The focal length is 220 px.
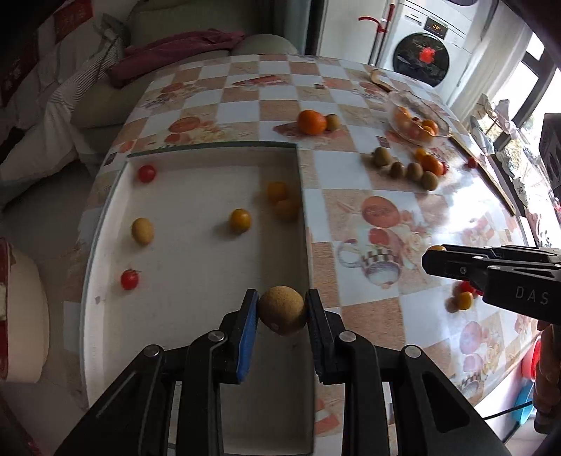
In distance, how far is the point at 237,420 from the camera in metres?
0.13

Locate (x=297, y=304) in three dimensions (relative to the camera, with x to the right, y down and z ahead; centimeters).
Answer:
(0.8, 3.2, 10.5)

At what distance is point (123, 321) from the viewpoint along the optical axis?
0.16m

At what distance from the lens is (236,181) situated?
0.743ft

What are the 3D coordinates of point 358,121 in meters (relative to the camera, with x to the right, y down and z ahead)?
(0.121, -0.189, 0.295)

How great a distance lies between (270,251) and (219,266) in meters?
0.05

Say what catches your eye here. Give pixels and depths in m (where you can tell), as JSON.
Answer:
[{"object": "brown kiwi", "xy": [282, 310], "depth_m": 0.103}, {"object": "washing machine", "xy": [420, 56]}, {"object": "white tray", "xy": [196, 267], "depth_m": 0.184}]

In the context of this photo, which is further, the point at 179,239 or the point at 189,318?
the point at 179,239

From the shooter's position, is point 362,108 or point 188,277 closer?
point 188,277

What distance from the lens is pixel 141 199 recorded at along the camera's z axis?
212 mm

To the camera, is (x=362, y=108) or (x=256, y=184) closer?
(x=256, y=184)

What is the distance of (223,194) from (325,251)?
119 mm

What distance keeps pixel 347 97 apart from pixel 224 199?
0.31 metres

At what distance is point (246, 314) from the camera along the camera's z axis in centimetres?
8.9

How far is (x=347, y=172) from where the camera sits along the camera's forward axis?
0.25 metres

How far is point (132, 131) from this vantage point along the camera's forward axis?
0.27 metres

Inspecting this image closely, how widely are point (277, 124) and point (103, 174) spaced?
0.27 m

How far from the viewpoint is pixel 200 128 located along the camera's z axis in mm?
266
